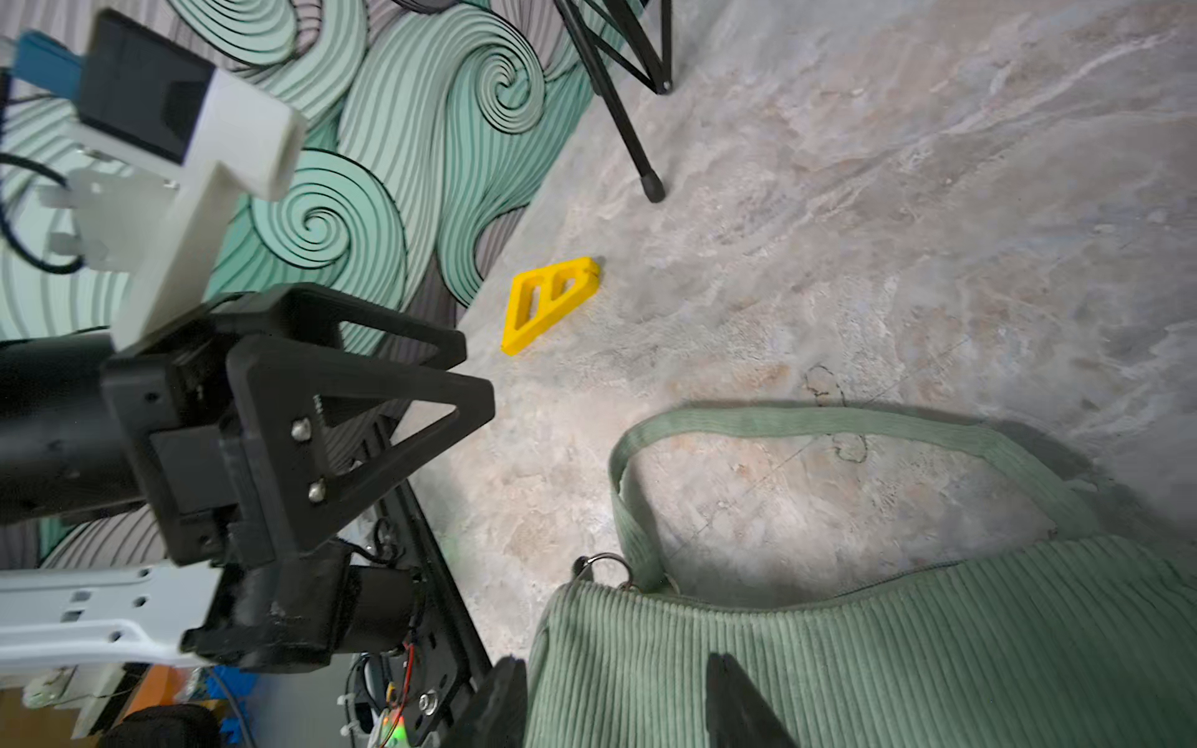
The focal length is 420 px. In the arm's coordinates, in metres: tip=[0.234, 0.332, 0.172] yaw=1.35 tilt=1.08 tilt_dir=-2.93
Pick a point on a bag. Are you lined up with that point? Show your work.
Bag: pixel (1037, 645)
Where the gripper would land if lowered vertically: (813, 603)
Error right in the picture ≈ 0.078 m
Error up in the picture ≈ -0.010 m
Picture right, in the arm's axes = (cos(yaw), sin(yaw)) = (cos(1.35), sin(1.35)) = (0.219, 0.976)
Picture up, in the arm's axes = (-sin(yaw), cos(yaw)) = (-0.976, 0.219)
Move = error right · picture right + error up · picture up = 0.078 · (0.219, 0.976) + (-0.010) · (-0.976, 0.219) = (0.027, 0.074) m
Target = tip + move = (0.234, 0.332) + (0.027, 0.074) = (0.261, 0.406) m
Distance to move = √(0.027² + 0.074²) = 0.079 m
Lined up (within 0.02 m)? 0.079 ≥ 0.02, so no
